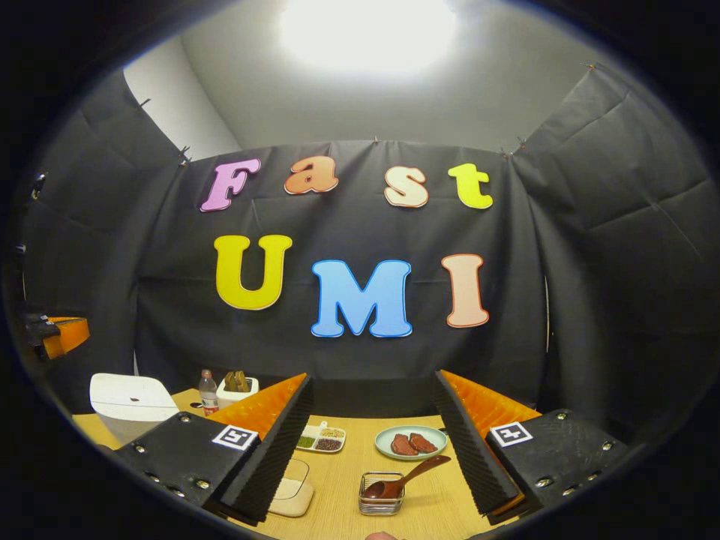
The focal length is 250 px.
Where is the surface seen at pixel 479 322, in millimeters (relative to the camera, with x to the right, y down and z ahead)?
(430, 213, 777)

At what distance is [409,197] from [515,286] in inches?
23.77

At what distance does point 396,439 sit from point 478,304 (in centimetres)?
59.4

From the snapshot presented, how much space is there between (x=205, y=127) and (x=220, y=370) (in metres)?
2.766

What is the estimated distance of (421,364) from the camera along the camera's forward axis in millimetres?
751

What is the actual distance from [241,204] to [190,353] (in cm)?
76.6

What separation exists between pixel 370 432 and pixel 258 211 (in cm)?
102.8

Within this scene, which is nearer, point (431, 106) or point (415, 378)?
point (415, 378)

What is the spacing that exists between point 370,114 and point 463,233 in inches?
75.25

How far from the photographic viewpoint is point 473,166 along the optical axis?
3.423ft

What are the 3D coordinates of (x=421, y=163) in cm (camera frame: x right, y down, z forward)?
(29.7, -59.3, 105.3)

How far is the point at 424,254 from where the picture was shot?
881 mm

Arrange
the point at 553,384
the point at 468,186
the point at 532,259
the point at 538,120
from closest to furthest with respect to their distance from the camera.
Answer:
the point at 553,384, the point at 532,259, the point at 468,186, the point at 538,120

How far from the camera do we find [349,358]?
768 mm

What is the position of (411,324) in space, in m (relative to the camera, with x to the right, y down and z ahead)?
(0.176, 0.213, 0.800)

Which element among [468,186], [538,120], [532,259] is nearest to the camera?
[532,259]

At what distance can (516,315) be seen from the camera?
0.744m

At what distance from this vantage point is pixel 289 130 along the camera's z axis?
2.219m

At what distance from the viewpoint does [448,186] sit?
99.6cm

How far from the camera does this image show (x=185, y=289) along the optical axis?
83.4cm

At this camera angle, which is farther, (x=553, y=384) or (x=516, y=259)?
(x=516, y=259)

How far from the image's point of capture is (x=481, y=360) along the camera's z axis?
736 mm

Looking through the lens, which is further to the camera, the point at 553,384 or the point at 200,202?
the point at 200,202
